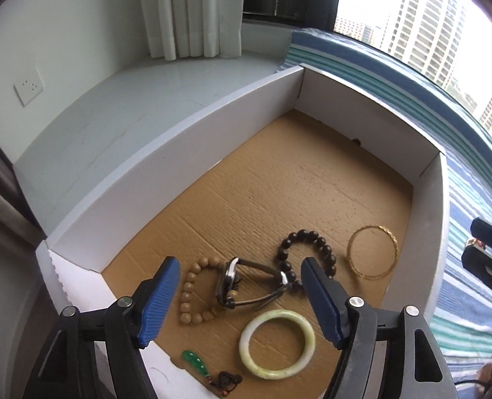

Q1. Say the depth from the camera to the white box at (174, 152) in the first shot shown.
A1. 203 millimeters.

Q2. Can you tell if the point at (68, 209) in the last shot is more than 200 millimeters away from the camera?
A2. Yes.

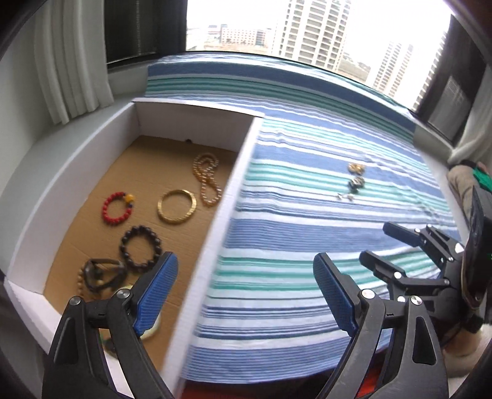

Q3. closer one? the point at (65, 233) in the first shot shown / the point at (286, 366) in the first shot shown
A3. The point at (65, 233) in the first shot shown.

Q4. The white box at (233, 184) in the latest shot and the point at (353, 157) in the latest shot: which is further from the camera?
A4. The point at (353, 157) in the latest shot.

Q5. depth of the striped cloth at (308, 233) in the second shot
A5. 297 millimeters.

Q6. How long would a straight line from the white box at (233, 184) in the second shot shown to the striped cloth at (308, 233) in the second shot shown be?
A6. 161 millimeters.

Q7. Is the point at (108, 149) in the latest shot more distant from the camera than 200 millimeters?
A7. Yes.

